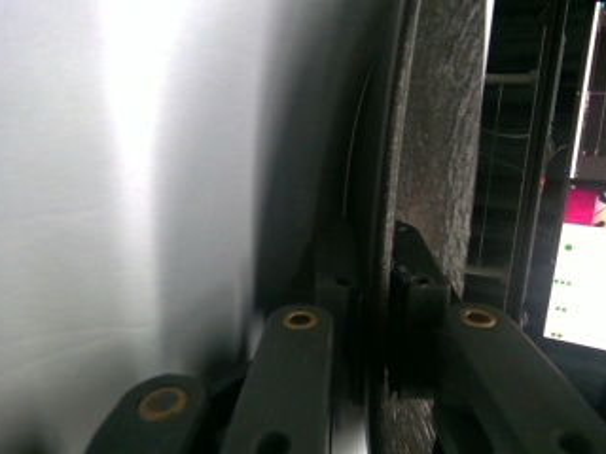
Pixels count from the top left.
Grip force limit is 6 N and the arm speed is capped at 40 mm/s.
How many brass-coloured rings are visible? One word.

Three

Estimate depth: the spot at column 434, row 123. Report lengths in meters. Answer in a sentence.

The camera is 0.208 metres from the spot at column 434, row 123.

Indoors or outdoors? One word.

Indoors

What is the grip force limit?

The grip force limit is 6 N.

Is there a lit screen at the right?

Yes, part of a lit screen is visible at the right edge.

